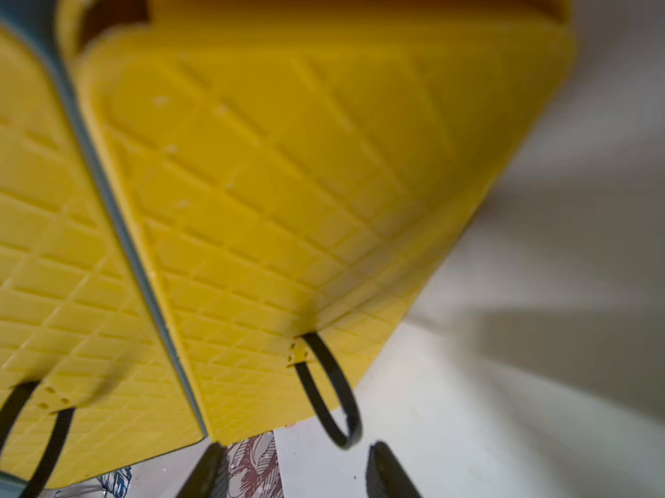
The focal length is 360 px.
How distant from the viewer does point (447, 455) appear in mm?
115

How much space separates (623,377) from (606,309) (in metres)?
0.011

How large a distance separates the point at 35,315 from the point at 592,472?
4.39 inches

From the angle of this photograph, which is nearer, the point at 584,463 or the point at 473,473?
the point at 584,463

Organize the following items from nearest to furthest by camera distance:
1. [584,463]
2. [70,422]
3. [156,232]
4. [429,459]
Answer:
[156,232] < [584,463] < [70,422] < [429,459]

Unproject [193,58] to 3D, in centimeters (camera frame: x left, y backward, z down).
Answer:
(1.5, -3.7, -1.9)

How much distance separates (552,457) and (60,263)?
4.10 inches

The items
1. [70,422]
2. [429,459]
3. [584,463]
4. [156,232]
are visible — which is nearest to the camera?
[156,232]

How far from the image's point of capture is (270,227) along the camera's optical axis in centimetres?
6.1

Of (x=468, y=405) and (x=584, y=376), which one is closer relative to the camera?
(x=584, y=376)

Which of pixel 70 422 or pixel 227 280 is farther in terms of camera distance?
pixel 70 422

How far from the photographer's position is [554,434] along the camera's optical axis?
80mm

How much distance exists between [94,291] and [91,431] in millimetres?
81

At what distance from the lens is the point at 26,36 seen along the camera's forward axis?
0.035 metres

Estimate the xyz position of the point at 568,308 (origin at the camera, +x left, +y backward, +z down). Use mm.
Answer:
(-44, -74, 11)

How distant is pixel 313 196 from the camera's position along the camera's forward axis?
0.059 metres

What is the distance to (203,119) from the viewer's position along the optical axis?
0.043m

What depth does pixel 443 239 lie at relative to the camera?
0.086m

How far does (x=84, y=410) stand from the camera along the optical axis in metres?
0.100

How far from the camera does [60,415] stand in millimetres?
94

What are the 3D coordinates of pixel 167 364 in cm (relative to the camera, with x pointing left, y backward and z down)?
(4.7, -9.6, 3.1)

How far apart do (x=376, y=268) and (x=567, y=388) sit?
4.3 cm

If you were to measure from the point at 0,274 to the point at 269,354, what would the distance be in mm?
66
